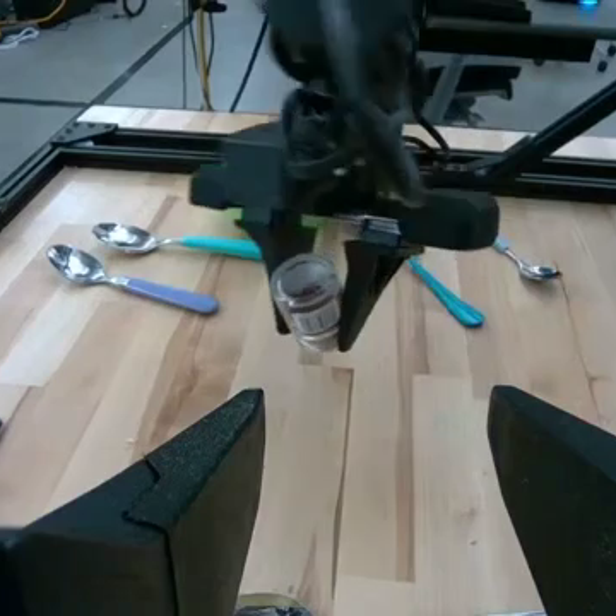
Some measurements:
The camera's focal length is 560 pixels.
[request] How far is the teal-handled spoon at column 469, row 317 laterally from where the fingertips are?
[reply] 10.6 centimeters to the right
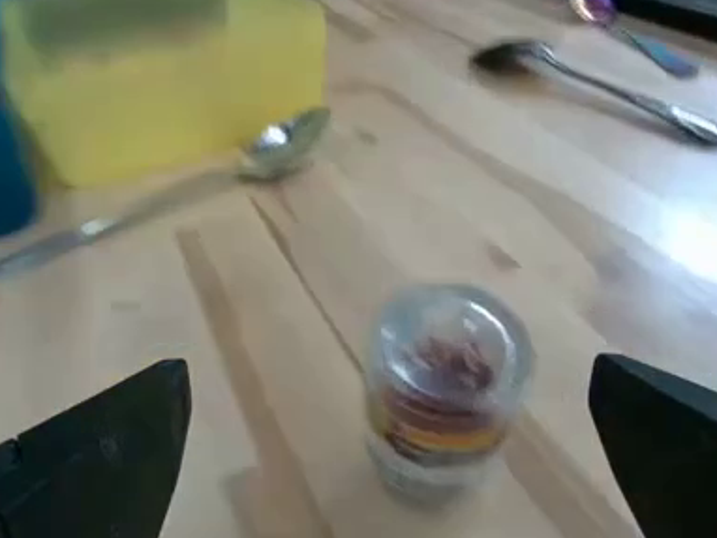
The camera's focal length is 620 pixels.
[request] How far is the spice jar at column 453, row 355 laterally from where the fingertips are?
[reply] 1.6 centimeters to the right
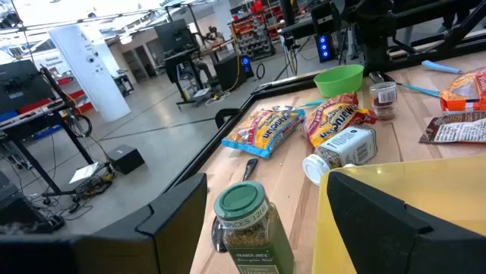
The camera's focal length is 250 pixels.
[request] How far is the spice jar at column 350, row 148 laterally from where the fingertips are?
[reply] 12.9 centimeters to the right
